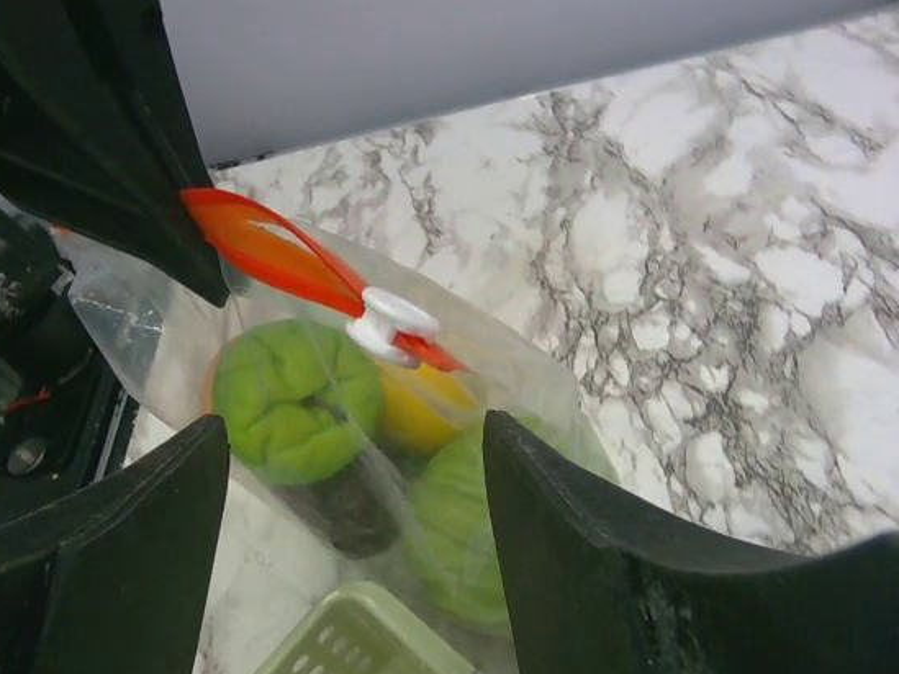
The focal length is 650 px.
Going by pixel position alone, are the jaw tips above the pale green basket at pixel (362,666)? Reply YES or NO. YES.
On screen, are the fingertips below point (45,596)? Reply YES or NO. NO.
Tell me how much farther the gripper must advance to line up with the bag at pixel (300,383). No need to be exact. It's 4 cm.
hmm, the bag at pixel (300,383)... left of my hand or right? Looks like left.
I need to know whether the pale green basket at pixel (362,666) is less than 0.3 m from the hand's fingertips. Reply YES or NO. YES
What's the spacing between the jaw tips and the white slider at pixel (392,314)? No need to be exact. I estimate 3 cm.
